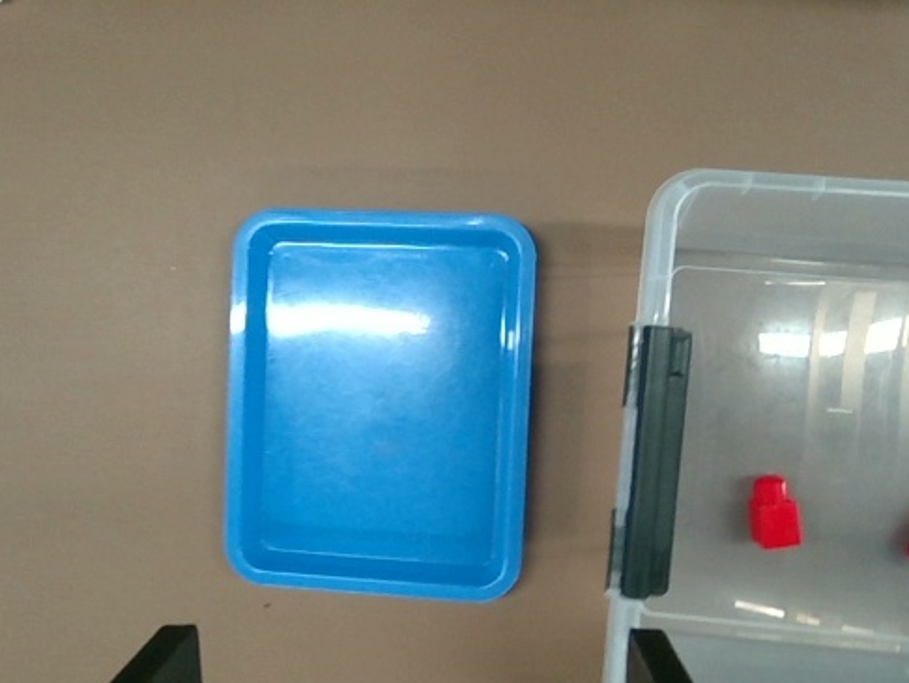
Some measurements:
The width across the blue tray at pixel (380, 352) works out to 26.3 centimeters.
